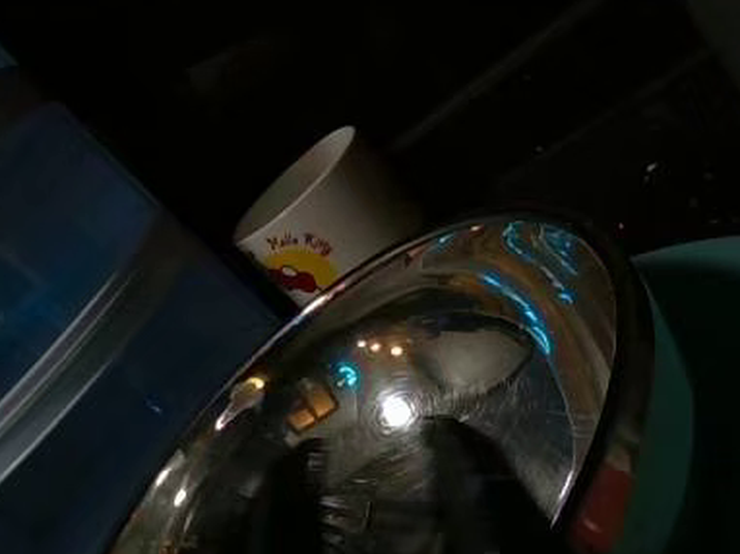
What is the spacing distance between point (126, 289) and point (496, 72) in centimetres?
22.1

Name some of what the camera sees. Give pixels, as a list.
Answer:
- steel bowl (353,520)

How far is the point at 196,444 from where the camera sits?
0.782ft

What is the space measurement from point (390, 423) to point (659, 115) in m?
0.240

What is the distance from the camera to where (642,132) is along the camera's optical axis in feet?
1.239

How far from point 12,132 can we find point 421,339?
26.9 centimetres

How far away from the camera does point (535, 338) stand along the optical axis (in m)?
0.183

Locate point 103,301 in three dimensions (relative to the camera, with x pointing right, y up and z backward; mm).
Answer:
(-132, -12, -380)

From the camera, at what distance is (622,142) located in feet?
1.264

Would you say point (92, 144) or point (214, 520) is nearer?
point (214, 520)

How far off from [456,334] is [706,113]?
0.208 meters

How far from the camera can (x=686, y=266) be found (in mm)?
233

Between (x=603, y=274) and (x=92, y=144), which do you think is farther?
(x=92, y=144)

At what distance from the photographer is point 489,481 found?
93 millimetres

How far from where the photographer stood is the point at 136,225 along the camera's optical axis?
0.426 metres

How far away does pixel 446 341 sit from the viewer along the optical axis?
0.679ft

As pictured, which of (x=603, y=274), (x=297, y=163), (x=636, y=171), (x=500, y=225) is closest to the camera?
(x=603, y=274)

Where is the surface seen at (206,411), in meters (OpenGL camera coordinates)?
(-0.052, -0.043, -0.245)
